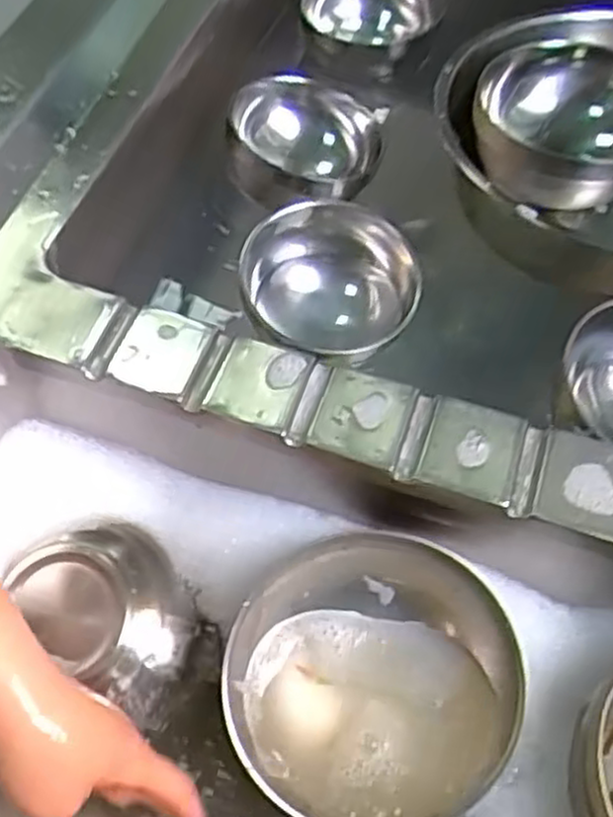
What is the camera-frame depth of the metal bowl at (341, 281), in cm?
53.8
